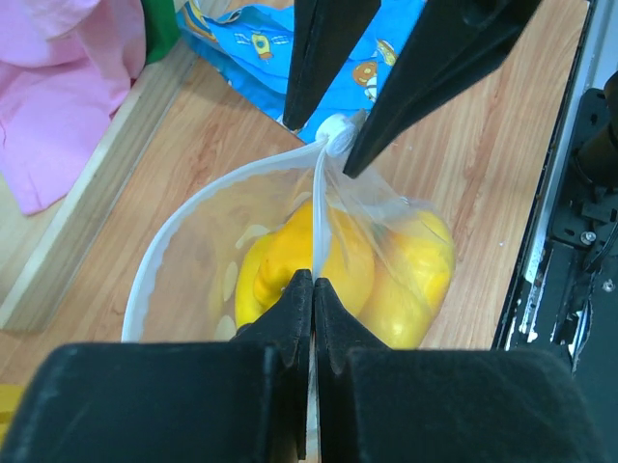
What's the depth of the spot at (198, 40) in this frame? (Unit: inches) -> 18.9 inches
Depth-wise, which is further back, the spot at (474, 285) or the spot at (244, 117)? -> the spot at (244, 117)
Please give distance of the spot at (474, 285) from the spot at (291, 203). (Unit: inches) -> 10.3 inches
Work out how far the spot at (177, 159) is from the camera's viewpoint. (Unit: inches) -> 17.9 inches
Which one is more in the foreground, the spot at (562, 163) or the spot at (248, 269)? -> the spot at (248, 269)
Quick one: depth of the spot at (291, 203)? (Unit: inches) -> 8.2 inches
